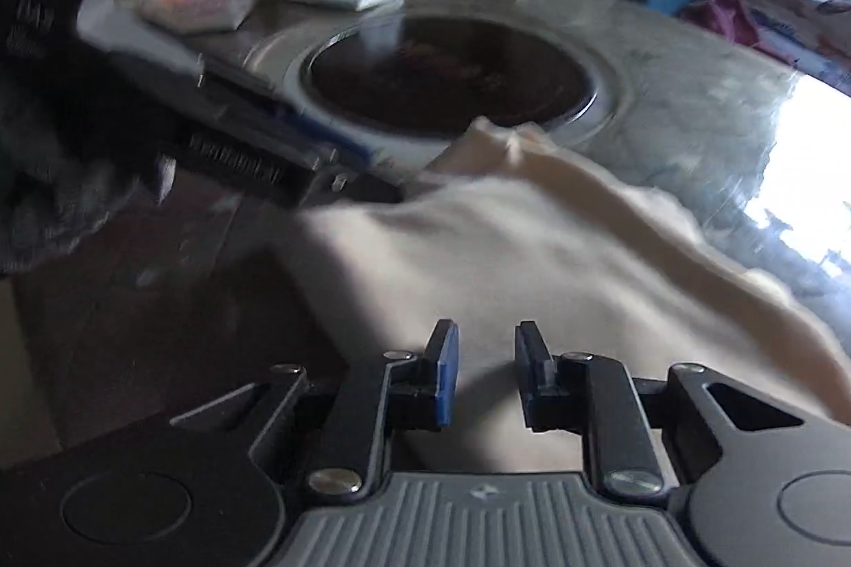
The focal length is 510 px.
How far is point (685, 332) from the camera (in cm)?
18.2
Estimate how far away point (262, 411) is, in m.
0.068
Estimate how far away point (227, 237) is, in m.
0.226
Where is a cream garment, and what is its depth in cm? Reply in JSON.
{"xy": [512, 231], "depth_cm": 21.5}
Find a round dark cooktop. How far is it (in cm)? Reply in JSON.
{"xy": [421, 76], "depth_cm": 38.0}
